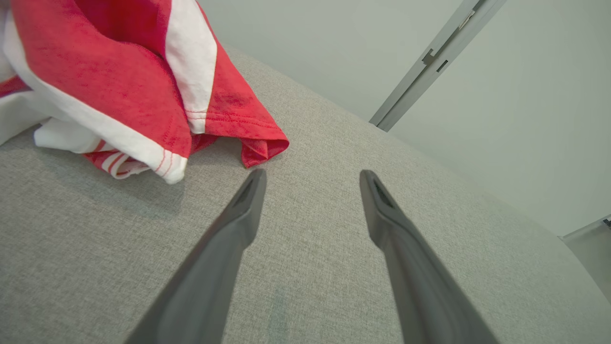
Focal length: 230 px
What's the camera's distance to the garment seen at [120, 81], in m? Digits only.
0.124
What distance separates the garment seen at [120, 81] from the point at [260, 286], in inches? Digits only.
6.1
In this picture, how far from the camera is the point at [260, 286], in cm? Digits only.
16.7
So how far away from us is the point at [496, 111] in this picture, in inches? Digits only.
25.7
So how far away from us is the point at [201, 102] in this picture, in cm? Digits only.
17.0
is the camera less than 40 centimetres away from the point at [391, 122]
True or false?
false
